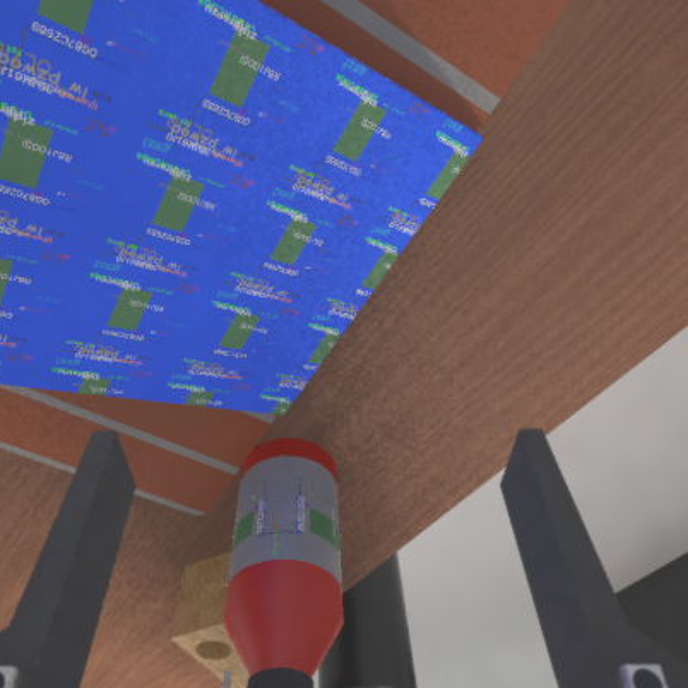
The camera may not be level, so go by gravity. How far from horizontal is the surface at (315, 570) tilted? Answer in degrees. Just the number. 90
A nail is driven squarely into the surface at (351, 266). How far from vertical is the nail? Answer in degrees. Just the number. 23
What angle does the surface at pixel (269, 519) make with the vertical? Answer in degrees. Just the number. 0
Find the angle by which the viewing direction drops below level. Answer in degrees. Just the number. 56
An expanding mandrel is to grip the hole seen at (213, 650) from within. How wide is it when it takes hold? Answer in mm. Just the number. 24
